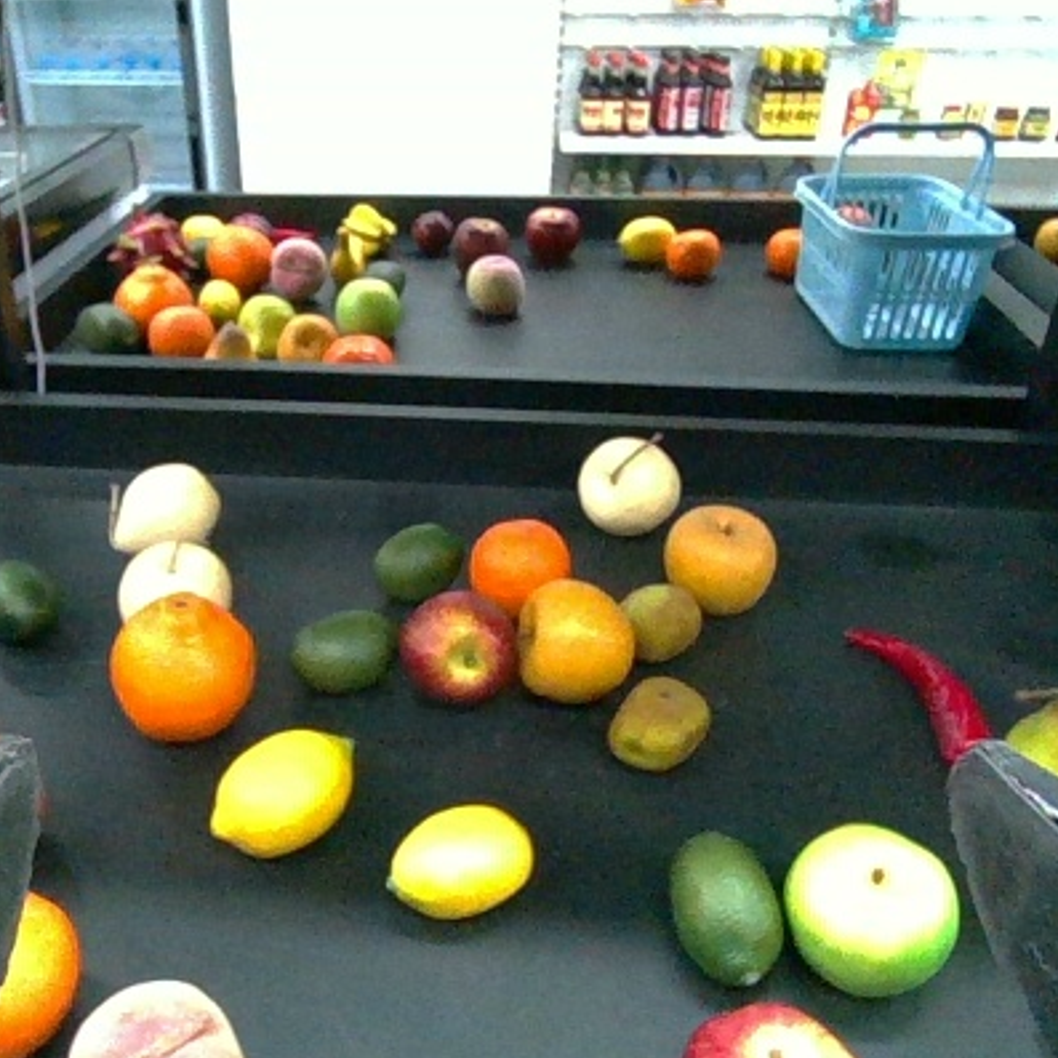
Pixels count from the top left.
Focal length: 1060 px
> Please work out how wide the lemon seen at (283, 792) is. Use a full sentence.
The span of the lemon seen at (283, 792) from edge to edge is 74 millimetres.
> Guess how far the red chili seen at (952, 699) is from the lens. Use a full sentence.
By my estimate, the red chili seen at (952, 699) is 717 millimetres from the camera.
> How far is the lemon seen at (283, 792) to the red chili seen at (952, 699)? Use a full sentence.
The distance of the lemon seen at (283, 792) from the red chili seen at (952, 699) is about 457 millimetres.
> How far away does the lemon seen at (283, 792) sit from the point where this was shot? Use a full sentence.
Along the camera's viewing axis, the lemon seen at (283, 792) is 612 millimetres out.
